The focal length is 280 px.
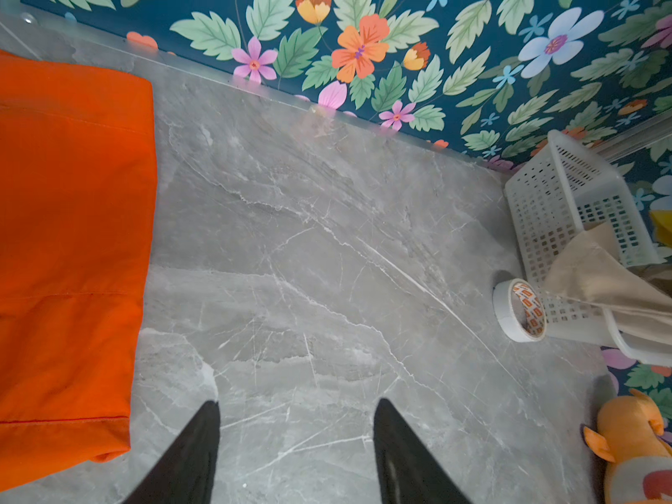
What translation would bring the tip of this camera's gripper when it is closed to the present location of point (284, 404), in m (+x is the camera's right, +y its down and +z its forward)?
(-0.037, 0.082, 0.166)

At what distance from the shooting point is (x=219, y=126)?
312 mm

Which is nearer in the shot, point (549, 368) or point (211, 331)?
point (211, 331)

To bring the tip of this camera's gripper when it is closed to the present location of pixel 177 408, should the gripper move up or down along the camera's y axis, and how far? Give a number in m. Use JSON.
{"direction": "down", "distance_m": 0.068}

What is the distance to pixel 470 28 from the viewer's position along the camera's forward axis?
38.5cm

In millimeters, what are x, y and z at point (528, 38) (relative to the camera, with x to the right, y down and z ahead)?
(250, -264, 414)

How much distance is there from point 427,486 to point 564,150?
66.8 cm

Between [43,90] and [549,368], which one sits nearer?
[43,90]

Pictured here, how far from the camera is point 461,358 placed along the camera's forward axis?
1.322 feet

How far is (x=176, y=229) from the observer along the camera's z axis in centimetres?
25.3

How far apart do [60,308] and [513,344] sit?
56.2cm

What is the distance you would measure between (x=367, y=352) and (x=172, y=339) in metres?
0.205

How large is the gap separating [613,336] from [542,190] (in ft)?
0.767

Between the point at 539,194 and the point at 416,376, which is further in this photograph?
the point at 539,194

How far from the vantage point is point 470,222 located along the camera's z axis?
0.518 metres

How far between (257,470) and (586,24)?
0.617m

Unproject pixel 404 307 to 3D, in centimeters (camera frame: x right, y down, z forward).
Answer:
(8.4, 6.7, 37.7)

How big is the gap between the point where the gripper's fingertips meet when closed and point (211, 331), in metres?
0.182

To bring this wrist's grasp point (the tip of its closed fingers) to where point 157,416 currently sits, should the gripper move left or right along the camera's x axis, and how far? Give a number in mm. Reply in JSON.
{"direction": "left", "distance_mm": 128}

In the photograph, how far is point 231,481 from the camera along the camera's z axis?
218mm

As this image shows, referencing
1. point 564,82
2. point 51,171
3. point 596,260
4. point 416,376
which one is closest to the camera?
point 51,171

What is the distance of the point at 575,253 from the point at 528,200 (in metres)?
0.143

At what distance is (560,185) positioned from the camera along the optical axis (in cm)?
50.5

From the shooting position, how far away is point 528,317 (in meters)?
0.482

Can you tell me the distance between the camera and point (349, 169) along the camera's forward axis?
0.403m

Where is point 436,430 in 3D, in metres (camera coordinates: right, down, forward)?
(0.114, 0.195, 0.344)

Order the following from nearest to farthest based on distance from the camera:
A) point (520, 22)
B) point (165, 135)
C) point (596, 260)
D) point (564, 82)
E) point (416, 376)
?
point (165, 135) → point (416, 376) → point (520, 22) → point (596, 260) → point (564, 82)
